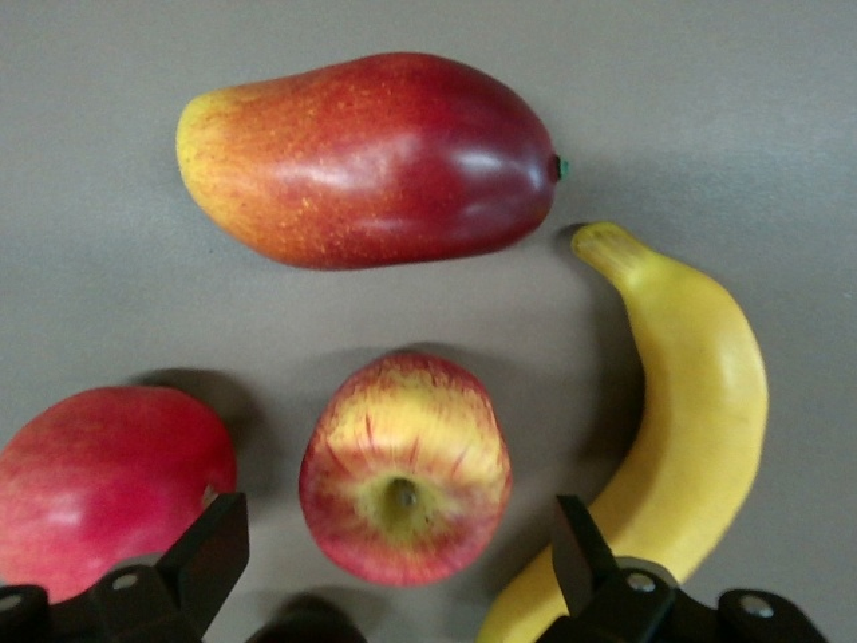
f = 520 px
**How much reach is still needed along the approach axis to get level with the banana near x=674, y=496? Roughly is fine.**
about 0.02 meters

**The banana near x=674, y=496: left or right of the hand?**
right

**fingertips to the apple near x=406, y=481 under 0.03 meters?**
yep

